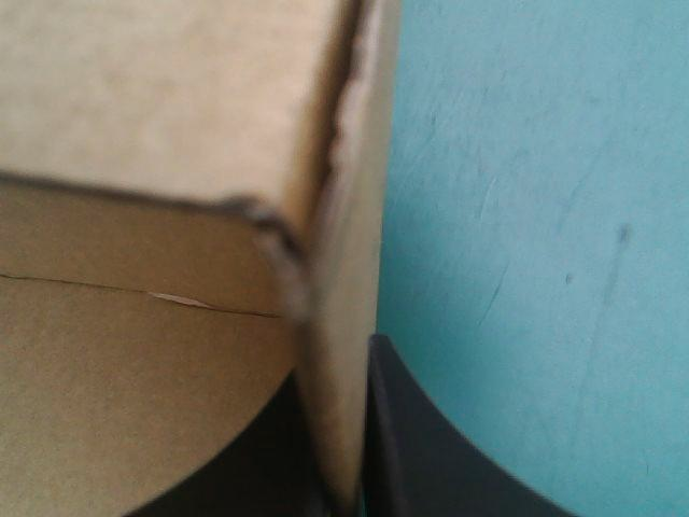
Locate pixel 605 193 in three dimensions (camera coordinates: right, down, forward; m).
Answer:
(0.140, -0.021, 0.286)

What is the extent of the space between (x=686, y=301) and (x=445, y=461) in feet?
0.840

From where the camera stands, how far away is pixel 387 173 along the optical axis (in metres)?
0.309

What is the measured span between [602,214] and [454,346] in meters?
0.105

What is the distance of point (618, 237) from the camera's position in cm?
28.2

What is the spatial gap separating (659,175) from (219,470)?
287 mm

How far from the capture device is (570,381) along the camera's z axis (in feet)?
0.910

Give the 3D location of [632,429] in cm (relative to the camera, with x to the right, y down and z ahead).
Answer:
(14.5, 9.8, 27.0)

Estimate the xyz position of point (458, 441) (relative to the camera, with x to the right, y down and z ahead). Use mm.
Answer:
(17, 31, 79)

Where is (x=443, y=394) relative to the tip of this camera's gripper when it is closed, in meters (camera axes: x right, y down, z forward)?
(0.053, 0.055, 0.166)

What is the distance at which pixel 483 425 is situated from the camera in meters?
0.283

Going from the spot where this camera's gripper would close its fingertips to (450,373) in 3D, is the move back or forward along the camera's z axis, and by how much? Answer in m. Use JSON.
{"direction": "forward", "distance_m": 0.166}

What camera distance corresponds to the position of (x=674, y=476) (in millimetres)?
264

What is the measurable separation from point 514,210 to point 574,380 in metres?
0.094

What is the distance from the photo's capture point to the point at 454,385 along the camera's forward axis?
0.944ft

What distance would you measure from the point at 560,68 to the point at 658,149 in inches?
2.67

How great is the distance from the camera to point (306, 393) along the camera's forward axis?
0.299 ft

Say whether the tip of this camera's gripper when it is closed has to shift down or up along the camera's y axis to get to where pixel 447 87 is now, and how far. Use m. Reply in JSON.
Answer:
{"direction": "up", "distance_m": 0.117}

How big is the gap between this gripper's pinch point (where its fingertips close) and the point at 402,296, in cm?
17.9

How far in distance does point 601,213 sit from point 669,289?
50 millimetres

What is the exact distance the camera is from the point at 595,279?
0.922 feet

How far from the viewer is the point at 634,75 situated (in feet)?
0.960
